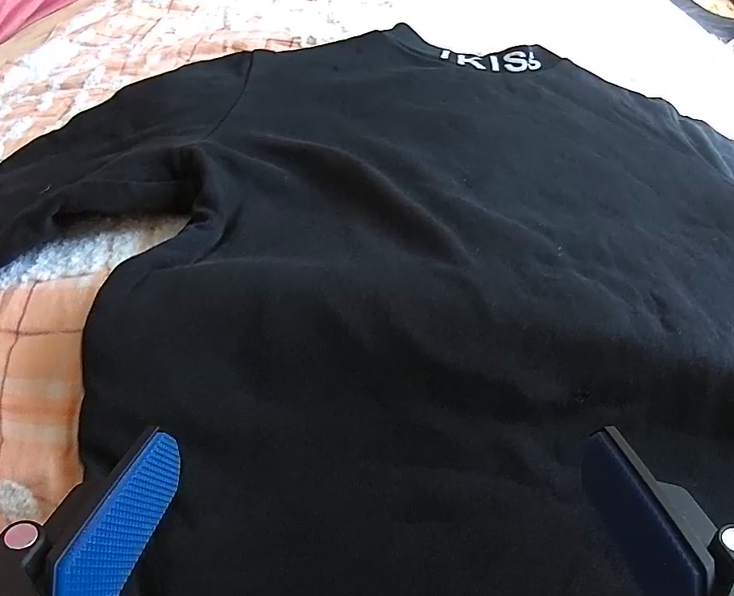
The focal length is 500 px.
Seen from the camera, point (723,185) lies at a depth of 0.293 metres.
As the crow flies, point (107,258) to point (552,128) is 0.289 metres.
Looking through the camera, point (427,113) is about 0.304 metres away.
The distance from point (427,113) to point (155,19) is 0.334 metres.
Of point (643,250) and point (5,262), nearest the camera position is point (5,262).
